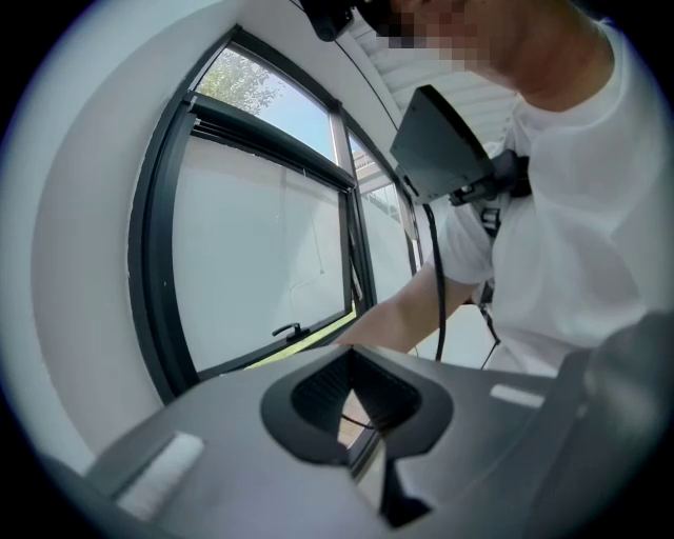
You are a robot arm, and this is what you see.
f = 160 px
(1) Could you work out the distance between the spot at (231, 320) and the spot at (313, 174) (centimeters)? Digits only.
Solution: 69.0
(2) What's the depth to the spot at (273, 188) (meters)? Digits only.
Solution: 0.565
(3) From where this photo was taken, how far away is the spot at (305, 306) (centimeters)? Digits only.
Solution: 64.1
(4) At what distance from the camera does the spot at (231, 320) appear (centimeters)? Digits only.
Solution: 43.0
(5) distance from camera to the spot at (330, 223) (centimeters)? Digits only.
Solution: 79.0
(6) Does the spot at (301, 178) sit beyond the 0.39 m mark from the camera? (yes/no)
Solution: yes
